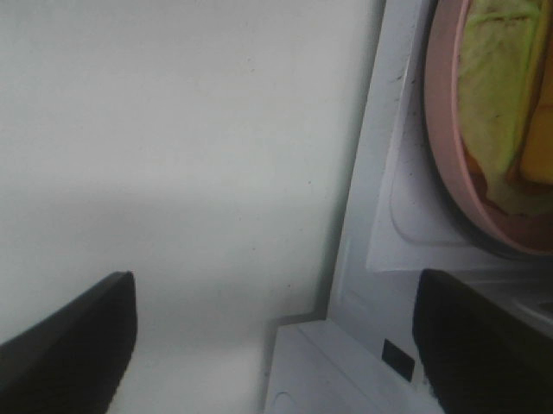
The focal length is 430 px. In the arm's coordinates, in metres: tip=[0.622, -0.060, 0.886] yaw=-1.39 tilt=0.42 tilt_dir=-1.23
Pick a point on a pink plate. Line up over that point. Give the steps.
Pink plate: at (529, 235)
Where the gripper would land: (170, 179)
Error right in the image ~ 0.190 m
Error up in the image ~ -0.032 m
Image right, in the arm's axes = (cos(yaw), sin(yaw)) = (cos(-1.39), sin(-1.39)) = (0.180, -0.984)
Image up, in the arm's axes = (-sin(yaw), cos(yaw)) = (0.984, 0.180)
Move = error right * image right + error up * image up = 0.190 * (0.180, -0.984) + (-0.032) * (0.984, 0.180) = (0.003, -0.193) m
Target = tip + move = (0.622, -0.060) + (0.003, -0.193) = (0.625, -0.253) m
Length of the move = sqrt(0.003**2 + (-0.193)**2) = 0.193 m
Lined up already (within 0.02 m)? 0.193 >= 0.02, so no
